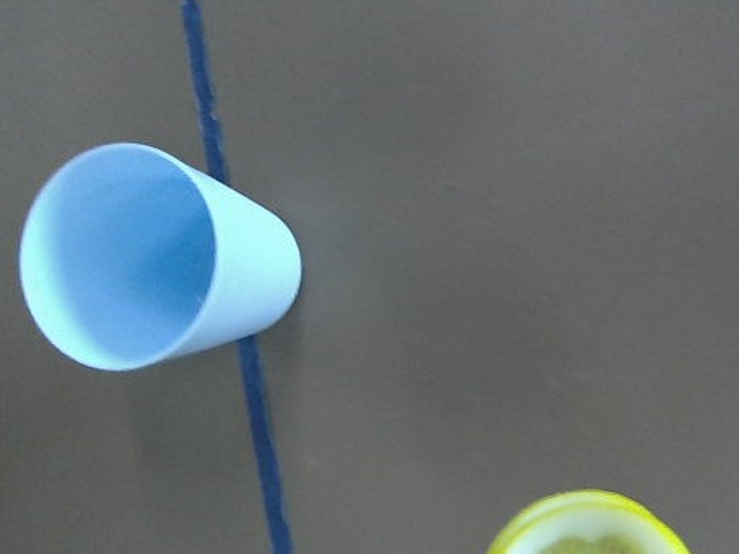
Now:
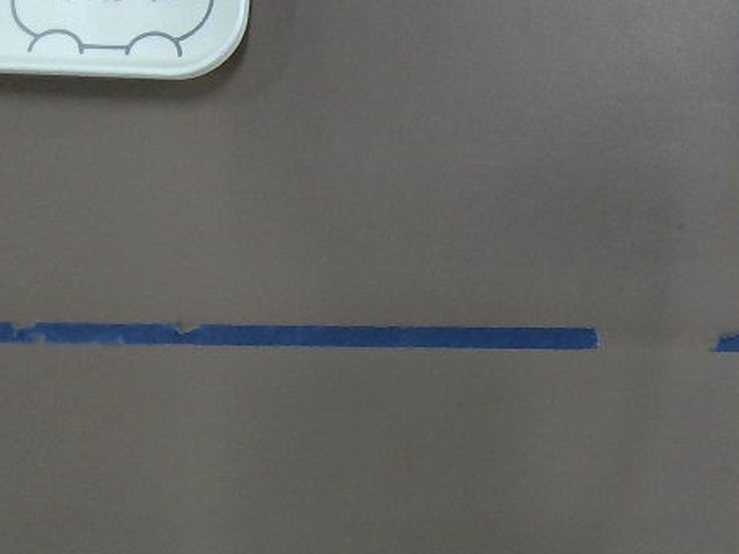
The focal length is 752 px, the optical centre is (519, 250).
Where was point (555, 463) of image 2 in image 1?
out of view
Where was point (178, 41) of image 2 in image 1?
out of view
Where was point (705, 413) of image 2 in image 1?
out of view
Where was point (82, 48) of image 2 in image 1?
out of view
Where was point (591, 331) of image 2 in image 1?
out of view
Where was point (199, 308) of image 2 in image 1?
out of view
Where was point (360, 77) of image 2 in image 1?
out of view
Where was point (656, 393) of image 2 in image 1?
out of view
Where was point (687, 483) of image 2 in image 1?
out of view
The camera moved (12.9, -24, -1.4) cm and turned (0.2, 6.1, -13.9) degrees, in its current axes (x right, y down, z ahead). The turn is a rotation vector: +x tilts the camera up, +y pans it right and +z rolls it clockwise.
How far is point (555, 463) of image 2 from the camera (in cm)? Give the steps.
Match in image 1: out of view, so can't triangulate
Depth by eye ≈ 33.9 cm
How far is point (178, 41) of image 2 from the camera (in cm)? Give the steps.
Match in image 1: out of view, so can't triangulate
Depth by eye ≈ 36.7 cm
